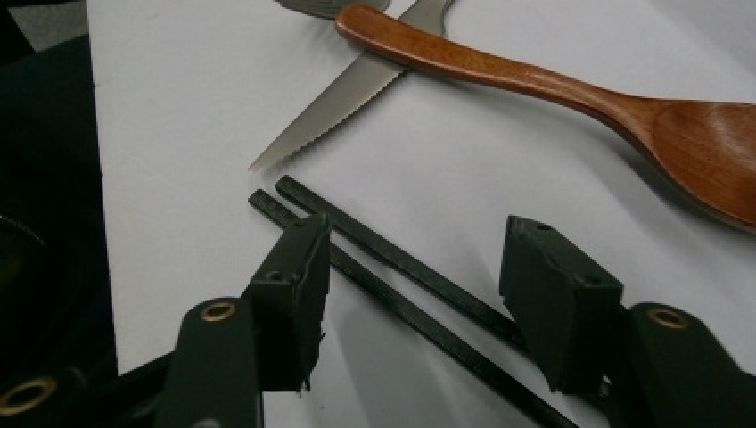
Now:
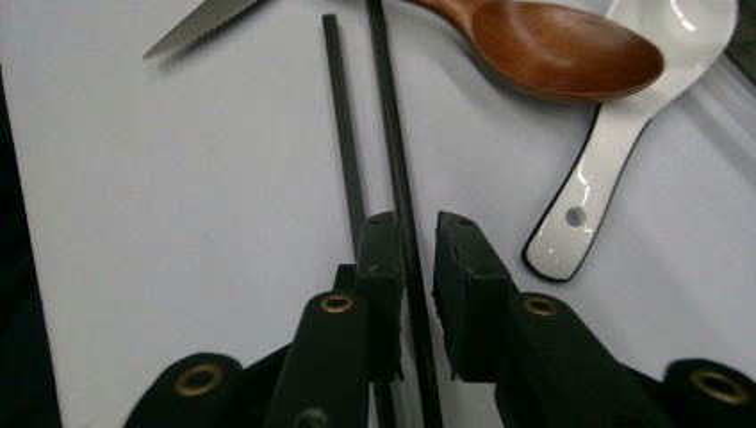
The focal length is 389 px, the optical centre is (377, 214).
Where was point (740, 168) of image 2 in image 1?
out of view
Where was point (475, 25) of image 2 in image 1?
[654, 136]
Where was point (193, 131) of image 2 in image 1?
hidden
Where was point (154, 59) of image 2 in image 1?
[259, 170]
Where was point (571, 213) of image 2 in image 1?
out of view
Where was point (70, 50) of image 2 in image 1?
[170, 157]
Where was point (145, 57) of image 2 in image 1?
[250, 169]
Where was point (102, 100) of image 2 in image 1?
[201, 217]
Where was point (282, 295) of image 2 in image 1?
out of view
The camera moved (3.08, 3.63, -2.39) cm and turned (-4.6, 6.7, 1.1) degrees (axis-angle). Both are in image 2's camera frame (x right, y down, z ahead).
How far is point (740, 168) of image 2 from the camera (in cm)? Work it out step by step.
Match in image 1: out of view, so can't triangulate
Depth ≈ 13.8 cm
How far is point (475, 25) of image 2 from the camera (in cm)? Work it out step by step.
Match in image 1: (654, 136)
Lens distortion: small
With the camera's turn undone = (654, 136) rotated by (4.6, -6.7, -1.1) degrees = (593, 105)
Parallax in x = 593 - 475 = 118 px
Pixels from centre = 593 - 377 = 216 px
Depth = (focal length × move right - pixels from centre × move ahead) / parallax = (389 × 3.08 - 216 × (-2.39)) / 118 = (1198.12 - (-516.24)) / 118 = 1714.36 / 118 = 14.5 cm
